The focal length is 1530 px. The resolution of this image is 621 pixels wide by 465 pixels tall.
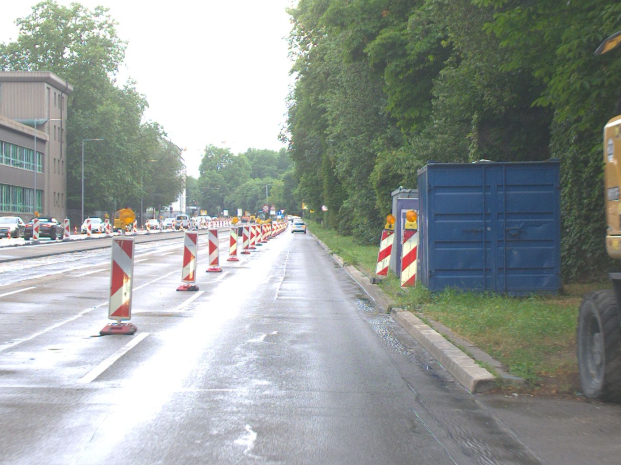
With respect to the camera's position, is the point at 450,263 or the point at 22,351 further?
the point at 450,263

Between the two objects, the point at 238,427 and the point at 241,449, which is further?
the point at 238,427

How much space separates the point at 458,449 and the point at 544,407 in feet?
9.05

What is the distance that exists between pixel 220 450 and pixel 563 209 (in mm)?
17221

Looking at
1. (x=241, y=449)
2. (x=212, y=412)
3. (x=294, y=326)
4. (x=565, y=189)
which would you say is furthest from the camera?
(x=565, y=189)

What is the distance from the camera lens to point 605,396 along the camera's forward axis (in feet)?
43.3

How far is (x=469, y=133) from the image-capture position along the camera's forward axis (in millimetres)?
41758

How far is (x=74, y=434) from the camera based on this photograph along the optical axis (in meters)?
11.0

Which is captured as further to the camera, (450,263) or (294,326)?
(450,263)

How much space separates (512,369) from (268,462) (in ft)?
19.2

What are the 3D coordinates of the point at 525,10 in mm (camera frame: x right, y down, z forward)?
(4358, -4455, 31080)

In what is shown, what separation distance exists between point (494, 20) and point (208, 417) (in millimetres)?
18046

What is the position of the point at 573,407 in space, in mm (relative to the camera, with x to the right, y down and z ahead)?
(2249, 1486, 13136)

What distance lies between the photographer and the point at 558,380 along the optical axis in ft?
47.2

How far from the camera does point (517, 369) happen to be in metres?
15.0

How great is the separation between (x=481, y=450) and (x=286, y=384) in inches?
166

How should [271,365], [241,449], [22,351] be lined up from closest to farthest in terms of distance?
[241,449]
[271,365]
[22,351]

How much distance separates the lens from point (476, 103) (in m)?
37.8

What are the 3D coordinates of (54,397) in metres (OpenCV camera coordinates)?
(-2.20, 1.41, 13.17)

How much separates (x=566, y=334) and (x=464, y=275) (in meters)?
8.21

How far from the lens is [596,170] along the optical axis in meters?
31.4

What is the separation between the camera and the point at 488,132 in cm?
3890

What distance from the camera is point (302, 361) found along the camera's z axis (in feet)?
56.0
